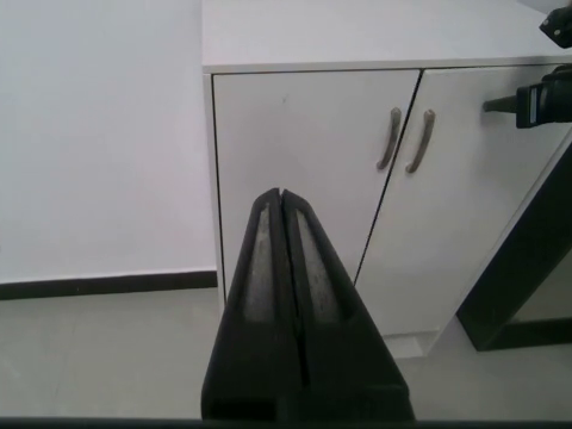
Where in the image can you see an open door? not found
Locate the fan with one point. not in the image
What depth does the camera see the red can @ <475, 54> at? not in view
How far off is the spot at <212, 157> from whoever took this picture? around 458 mm
How far back from the lens is the cabinet @ <310, 155>? around 494 mm
Need to know if the spot at <173, 93> is further from the camera than the spot at <315, 196>. (yes/no) yes
